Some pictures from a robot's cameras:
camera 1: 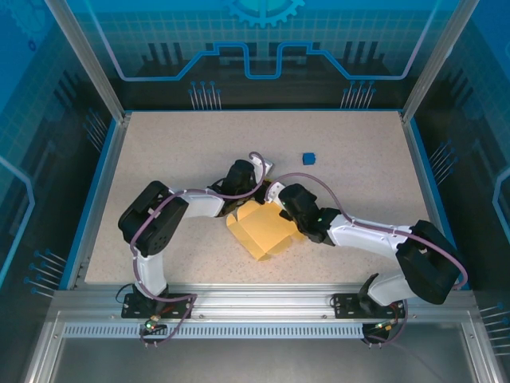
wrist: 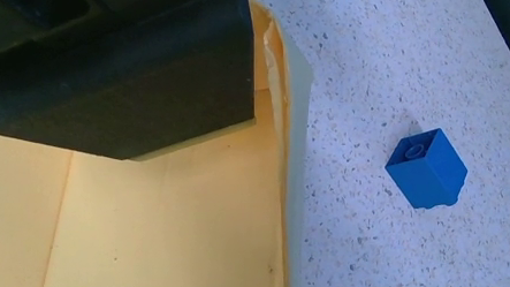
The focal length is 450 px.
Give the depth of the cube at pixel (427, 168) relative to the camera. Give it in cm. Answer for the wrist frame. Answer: 28
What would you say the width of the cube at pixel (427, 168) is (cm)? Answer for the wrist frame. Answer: 4
